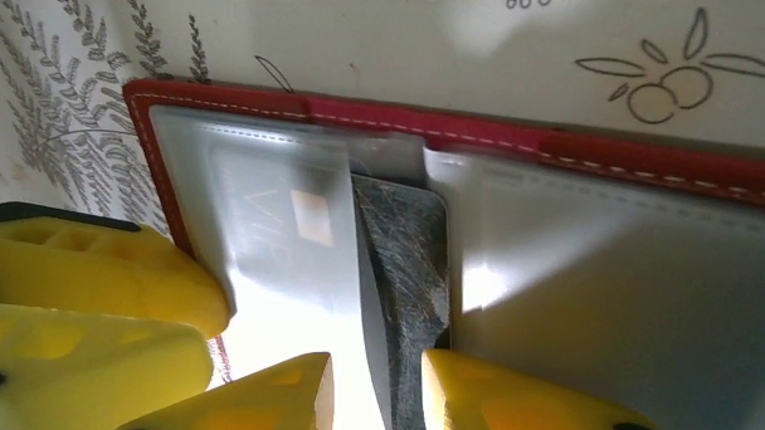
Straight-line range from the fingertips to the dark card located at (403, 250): 0.026 metres.
